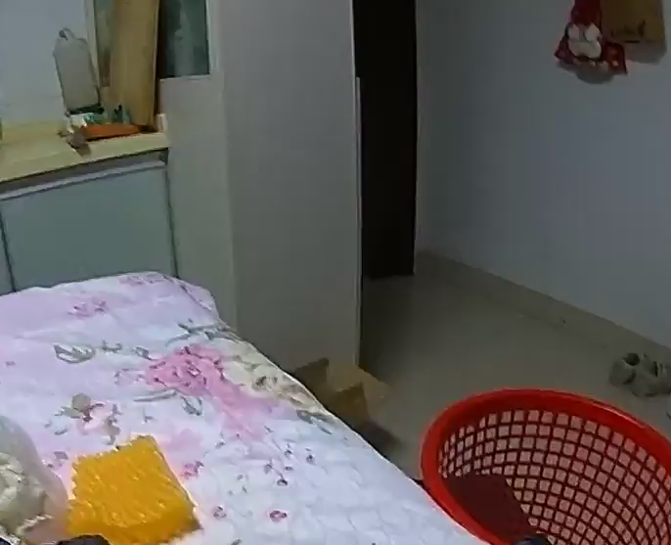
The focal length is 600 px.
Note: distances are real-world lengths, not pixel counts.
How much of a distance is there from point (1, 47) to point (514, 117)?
1.751 m

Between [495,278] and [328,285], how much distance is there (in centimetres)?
129.8

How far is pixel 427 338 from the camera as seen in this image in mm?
2080

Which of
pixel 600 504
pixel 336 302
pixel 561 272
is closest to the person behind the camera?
pixel 600 504

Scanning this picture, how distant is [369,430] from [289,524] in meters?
1.283

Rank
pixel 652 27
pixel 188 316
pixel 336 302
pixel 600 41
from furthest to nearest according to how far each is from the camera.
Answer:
pixel 600 41 → pixel 652 27 → pixel 336 302 → pixel 188 316

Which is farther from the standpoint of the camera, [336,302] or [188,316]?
[336,302]

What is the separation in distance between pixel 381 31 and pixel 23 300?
2.067 meters

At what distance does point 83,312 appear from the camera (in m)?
0.557

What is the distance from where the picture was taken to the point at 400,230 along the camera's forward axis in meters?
2.643

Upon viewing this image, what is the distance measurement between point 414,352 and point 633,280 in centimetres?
82.5

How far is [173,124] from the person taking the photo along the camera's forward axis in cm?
122.8

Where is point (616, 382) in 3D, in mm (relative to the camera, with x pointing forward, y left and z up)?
(1764, -909, -312)

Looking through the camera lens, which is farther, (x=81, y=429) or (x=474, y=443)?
(x=474, y=443)

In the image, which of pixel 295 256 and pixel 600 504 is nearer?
pixel 600 504

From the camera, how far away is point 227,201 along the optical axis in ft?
3.669

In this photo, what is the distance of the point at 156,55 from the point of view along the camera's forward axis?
119.8 centimetres

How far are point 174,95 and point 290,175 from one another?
302mm

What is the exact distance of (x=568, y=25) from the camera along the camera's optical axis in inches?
71.21

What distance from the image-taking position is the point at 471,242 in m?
2.492

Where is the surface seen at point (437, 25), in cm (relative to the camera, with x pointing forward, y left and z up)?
(232.2, -43.7, 102.2)

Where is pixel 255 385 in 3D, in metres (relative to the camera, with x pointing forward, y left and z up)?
(0.424, 0.057, -0.080)

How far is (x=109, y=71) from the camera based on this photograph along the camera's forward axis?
1424 mm
